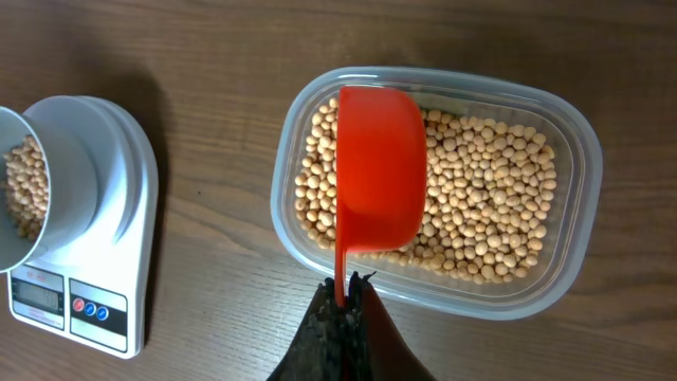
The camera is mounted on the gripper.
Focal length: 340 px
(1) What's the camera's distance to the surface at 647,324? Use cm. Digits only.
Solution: 21.1
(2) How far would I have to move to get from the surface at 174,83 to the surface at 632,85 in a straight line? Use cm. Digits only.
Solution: 33.9
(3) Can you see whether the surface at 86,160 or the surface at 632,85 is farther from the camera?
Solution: surface at 86,160
